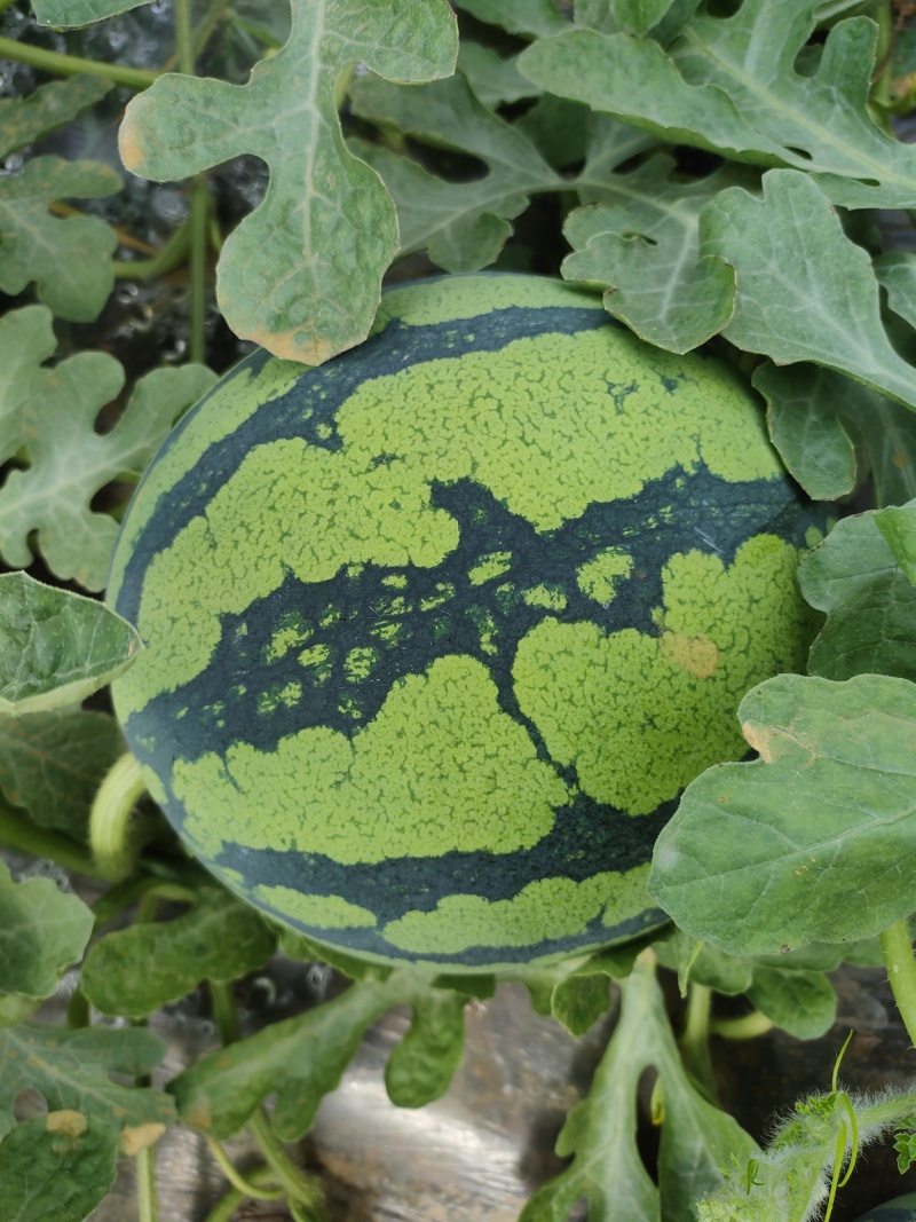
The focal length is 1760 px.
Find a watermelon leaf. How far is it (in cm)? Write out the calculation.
Pixel: (289, 1061)
Endpoints: (186, 1122), (423, 980)
Apparent span = sqrt((423 - 186)**2 + (1122 - 980)**2) = 276 px
Physical span ~ 10.8 cm
Distance = focal length * physical span / apparent span = 1760 * 10.8 / 276 = 68.9 cm
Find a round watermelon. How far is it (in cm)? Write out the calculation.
Pixel: (456, 621)
Endpoints: (216, 875), (705, 362)
Apparent span = sqrt((705 - 216)**2 + (875 - 362)**2) = 709 px
Physical span ~ 21.6 cm
Distance = focal length * physical span / apparent span = 1760 * 21.6 / 709 = 53.6 cm
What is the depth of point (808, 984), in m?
0.67
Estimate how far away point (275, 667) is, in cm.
53.5
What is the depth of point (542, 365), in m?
0.54
